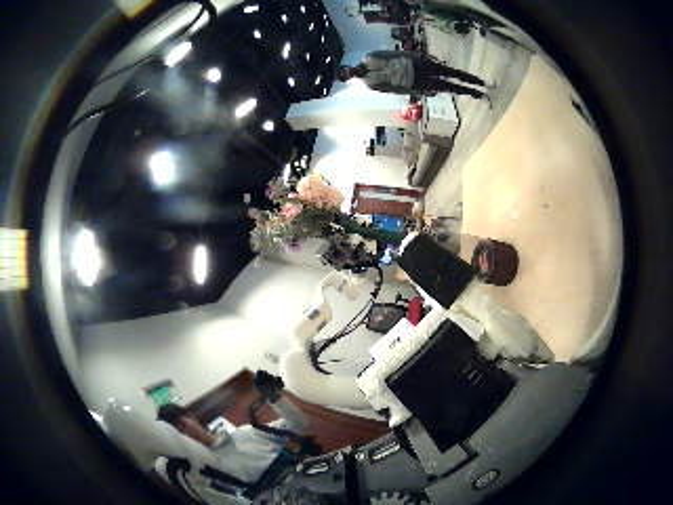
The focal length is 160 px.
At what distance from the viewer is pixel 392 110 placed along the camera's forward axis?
2.655 metres

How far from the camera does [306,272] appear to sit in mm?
3167

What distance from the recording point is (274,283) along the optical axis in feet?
9.525

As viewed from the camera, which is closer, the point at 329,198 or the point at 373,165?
the point at 329,198

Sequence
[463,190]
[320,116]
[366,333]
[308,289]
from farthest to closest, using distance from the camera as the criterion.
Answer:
[320,116] → [308,289] → [366,333] → [463,190]

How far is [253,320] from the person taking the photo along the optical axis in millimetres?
2196

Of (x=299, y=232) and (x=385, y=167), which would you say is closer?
(x=299, y=232)

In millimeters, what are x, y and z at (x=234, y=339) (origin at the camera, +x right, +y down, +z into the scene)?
(-1286, 1206, 1715)

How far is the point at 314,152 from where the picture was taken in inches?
202.44

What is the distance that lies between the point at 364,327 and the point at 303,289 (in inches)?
48.72

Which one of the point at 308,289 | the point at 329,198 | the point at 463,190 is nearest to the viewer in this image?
the point at 329,198

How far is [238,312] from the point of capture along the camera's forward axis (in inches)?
91.00

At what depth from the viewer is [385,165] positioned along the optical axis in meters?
4.156

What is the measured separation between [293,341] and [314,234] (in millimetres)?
341

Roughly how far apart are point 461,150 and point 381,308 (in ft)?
8.567

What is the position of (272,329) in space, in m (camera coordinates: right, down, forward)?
(-0.867, 1.179, 2.094)

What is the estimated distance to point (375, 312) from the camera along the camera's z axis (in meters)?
2.197

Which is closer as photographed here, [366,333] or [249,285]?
[366,333]

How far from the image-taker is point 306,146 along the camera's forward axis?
5.271 meters

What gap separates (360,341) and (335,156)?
16.952 ft

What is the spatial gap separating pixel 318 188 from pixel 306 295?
8.193ft

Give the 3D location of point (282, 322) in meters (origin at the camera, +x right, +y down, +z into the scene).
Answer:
(-0.731, 1.113, 2.198)

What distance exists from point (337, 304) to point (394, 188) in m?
3.337
